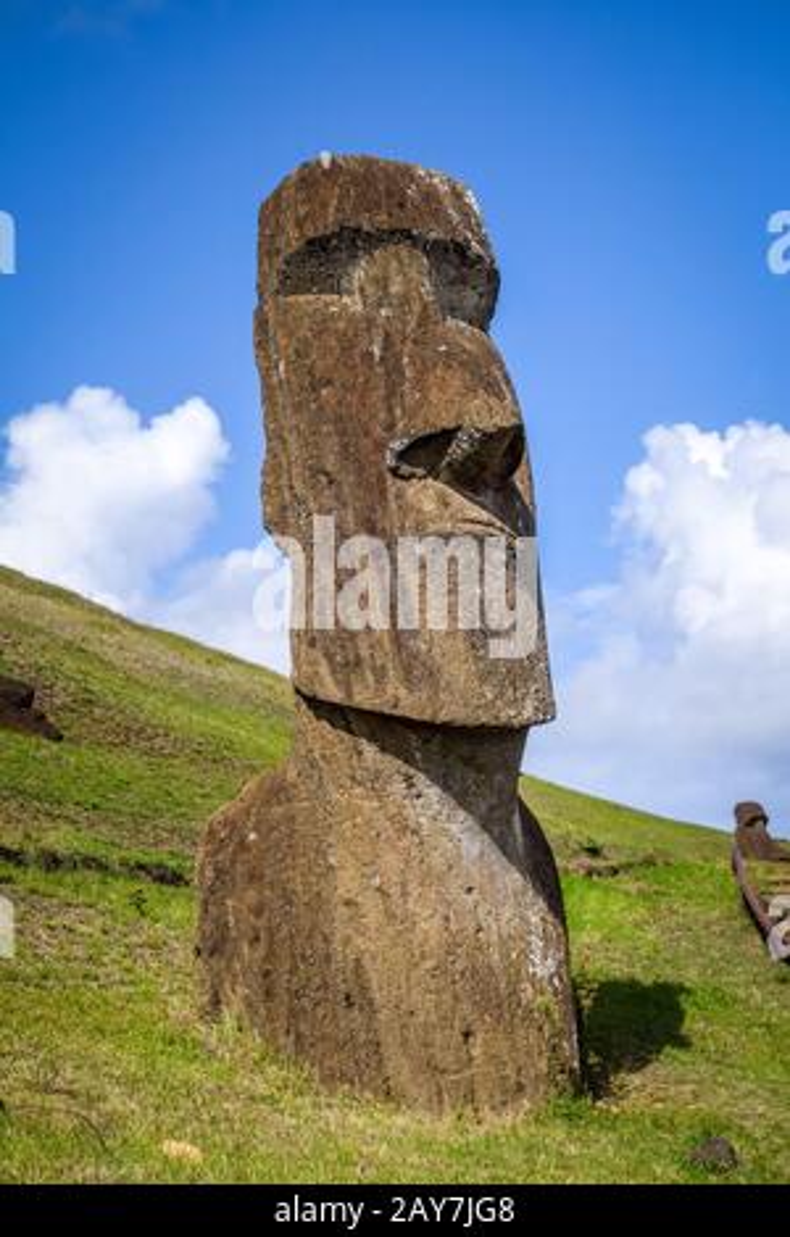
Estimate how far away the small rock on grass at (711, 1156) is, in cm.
919.5
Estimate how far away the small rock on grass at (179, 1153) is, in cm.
825.8
